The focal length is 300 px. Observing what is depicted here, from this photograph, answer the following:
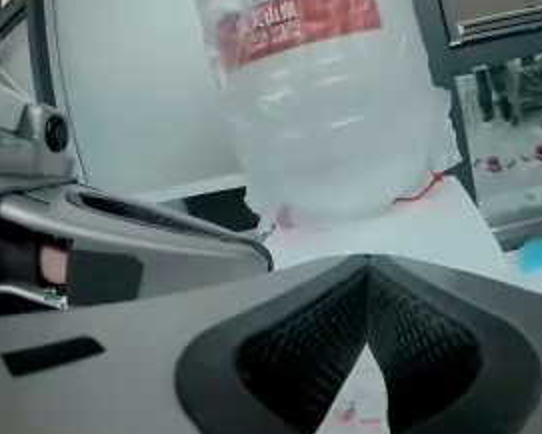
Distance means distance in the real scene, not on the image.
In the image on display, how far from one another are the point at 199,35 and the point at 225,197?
84.3 centimetres

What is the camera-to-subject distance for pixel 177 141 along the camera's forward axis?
1228 millimetres

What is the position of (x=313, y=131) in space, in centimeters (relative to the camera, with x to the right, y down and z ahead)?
(3.6, -7.8, 27.2)

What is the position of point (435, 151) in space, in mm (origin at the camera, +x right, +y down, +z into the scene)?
(189, -70, 312)

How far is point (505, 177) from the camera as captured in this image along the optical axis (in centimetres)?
101.8

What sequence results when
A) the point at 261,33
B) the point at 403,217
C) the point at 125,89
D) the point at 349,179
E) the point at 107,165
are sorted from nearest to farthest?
the point at 261,33
the point at 349,179
the point at 403,217
the point at 125,89
the point at 107,165

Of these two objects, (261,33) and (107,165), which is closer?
(261,33)

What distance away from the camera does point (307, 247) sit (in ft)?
1.218

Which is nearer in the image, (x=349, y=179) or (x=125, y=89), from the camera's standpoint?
(x=349, y=179)

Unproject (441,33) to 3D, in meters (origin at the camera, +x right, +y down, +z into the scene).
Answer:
(0.442, -0.485, 0.615)

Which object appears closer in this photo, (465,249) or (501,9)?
(465,249)

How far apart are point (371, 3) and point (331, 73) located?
78 mm

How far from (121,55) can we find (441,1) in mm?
1272

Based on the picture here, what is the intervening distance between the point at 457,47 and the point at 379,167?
2.124 feet

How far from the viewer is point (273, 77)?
261 mm

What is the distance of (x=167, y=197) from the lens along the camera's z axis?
1373 millimetres

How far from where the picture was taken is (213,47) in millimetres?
308

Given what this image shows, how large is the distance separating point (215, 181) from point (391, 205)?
957 mm

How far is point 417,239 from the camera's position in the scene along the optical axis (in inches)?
12.22

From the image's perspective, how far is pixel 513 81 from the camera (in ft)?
2.690

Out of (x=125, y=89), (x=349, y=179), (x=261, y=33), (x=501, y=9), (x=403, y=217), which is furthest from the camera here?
(x=125, y=89)

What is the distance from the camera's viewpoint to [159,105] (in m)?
1.195

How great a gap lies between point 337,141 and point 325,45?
0.090m
